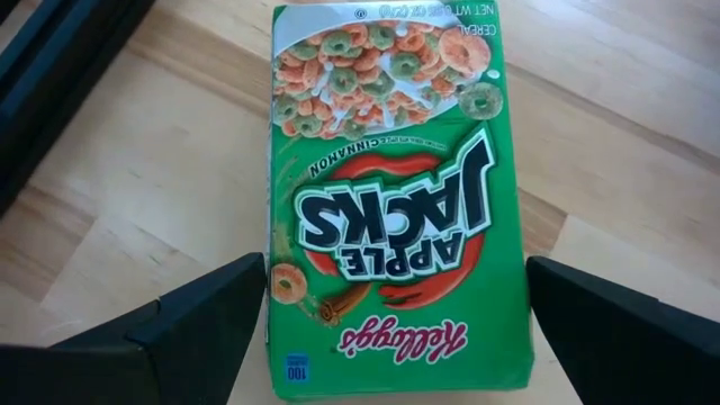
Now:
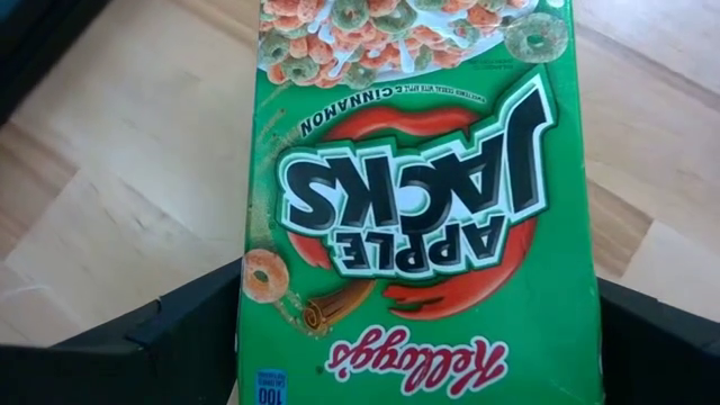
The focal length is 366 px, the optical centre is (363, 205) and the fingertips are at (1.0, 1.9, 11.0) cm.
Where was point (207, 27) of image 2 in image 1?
[198, 89]
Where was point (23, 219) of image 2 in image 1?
[52, 266]
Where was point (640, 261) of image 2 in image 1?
[560, 247]
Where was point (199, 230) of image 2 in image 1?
[207, 260]
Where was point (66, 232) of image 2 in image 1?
[91, 273]
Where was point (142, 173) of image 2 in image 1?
[152, 217]
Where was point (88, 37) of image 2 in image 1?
[89, 103]
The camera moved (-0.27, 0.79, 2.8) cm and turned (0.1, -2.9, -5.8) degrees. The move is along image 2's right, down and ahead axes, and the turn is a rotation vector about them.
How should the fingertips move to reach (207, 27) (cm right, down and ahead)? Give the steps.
In image 1: (198, 89)
Lens distortion: small
With the camera's turn undone = (198, 89) rotated by (-0.1, 2.9, 5.8) degrees = (232, 77)
Shift in y = 77 - 27 = 50 px
Pixels from centre = 77 - 205 = -128 px
Depth = (focal length * move down - pixels from centre * move ahead) / shift = (366 * 0.79 - (-128) * 2.8) / 50 = (289.14 - (-358.4)) / 50 = 647.54 / 50 = 13.0 cm
Right of the camera ≈ -5.6 cm
Down from the camera ≈ -6.4 cm
Offset = (right, down, depth) - fingertips = (-5.6, -6.4, 13.0) - (1.0, 1.9, 11.0) = (-6.6, -8.3, 2.0) cm
Between the fingers? no
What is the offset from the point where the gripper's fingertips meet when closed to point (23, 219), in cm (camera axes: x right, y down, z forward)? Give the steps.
In image 1: (52, 266)
Lens distortion: small
With the camera's turn undone = (52, 266) rotated by (-0.1, 2.9, 5.8) degrees = (78, 235)
Shift in x = 78 - 23 = 55 px
Pixels from centre = 78 - 363 = -285 px
Depth = (focal length * move right - pixels from centre * move ahead) / shift = (366 * (-0.27) - (-285) * 2.8) / 55 = (-98.82 - (-798)) / 55 = 699.18 / 55 = 12.7 cm
Right of the camera ≈ -12.0 cm
Down from the camera ≈ 0.5 cm
Offset = (right, down, depth) - fingertips = (-12.0, 0.5, 12.7) - (1.0, 1.9, 11.0) = (-13.0, -1.4, 1.7) cm
Between the fingers? no
